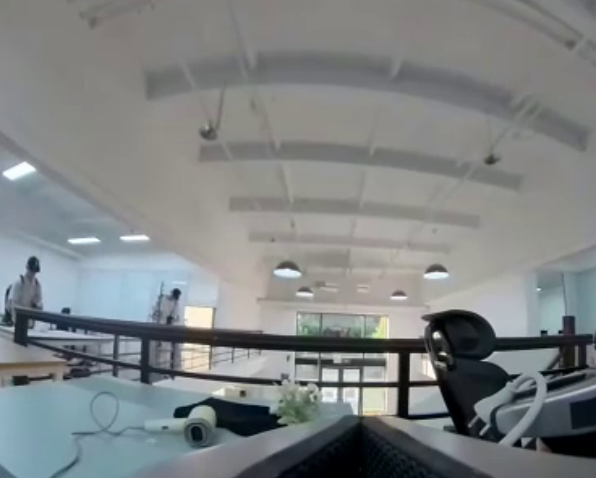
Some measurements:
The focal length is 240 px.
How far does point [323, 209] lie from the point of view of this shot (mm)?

5015 millimetres

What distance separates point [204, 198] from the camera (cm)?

445.7 centimetres

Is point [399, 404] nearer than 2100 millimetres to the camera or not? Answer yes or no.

yes

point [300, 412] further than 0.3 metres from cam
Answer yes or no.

yes

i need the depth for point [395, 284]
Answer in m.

6.055 metres

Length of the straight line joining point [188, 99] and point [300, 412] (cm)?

349.8 centimetres

